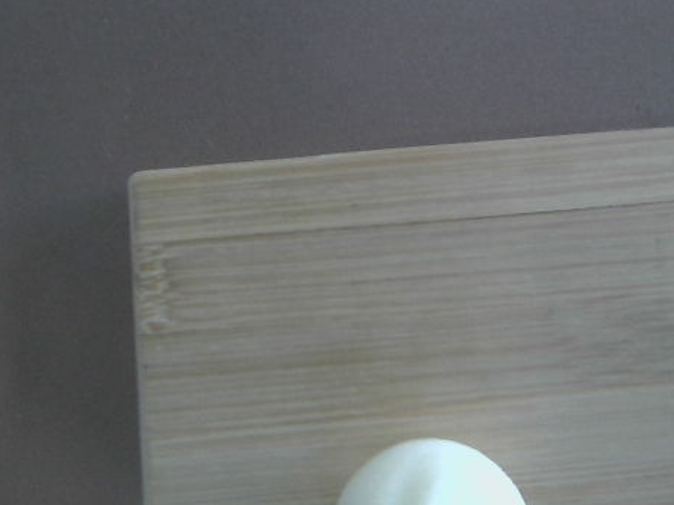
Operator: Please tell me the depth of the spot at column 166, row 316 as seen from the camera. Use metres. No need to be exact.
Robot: Depth: 0.18m.
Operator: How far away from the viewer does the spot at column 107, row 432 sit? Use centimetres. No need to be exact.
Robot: Approximately 19cm.
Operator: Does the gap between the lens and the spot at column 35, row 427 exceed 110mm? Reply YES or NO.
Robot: YES.
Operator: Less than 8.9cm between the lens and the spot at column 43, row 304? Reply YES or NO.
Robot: NO.
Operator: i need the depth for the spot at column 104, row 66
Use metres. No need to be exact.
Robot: Looks like 0.20m.
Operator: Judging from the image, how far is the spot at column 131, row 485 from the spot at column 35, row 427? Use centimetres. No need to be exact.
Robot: I'd say 3cm.
